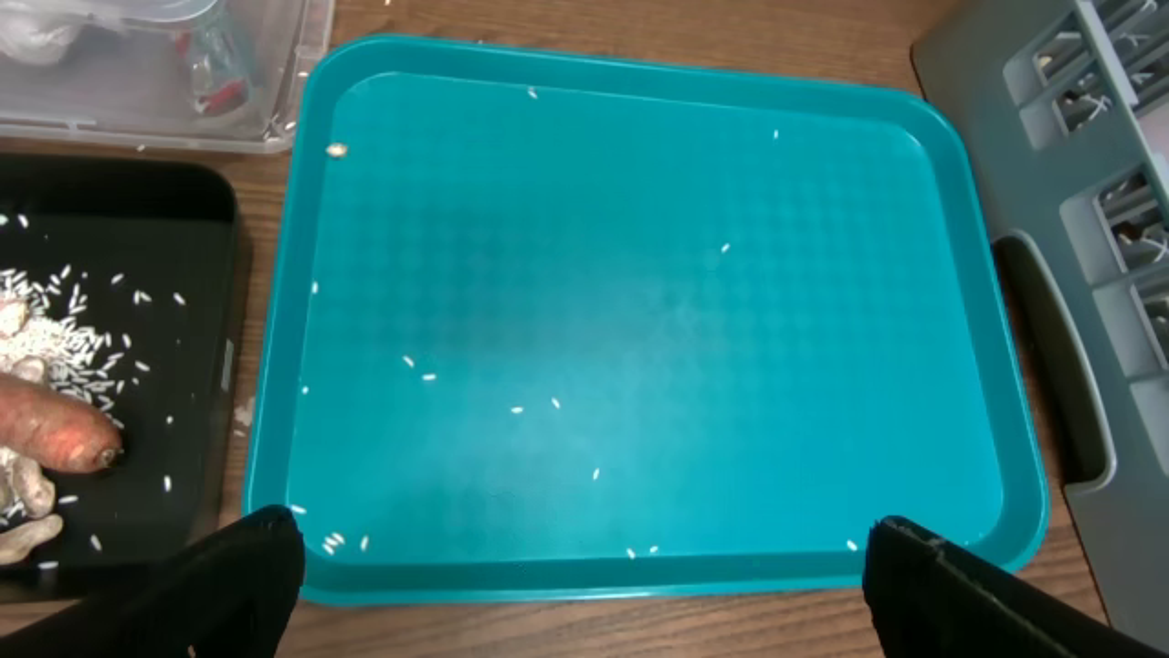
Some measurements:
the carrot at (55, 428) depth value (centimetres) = 24.2
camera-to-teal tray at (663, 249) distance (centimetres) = 34.5
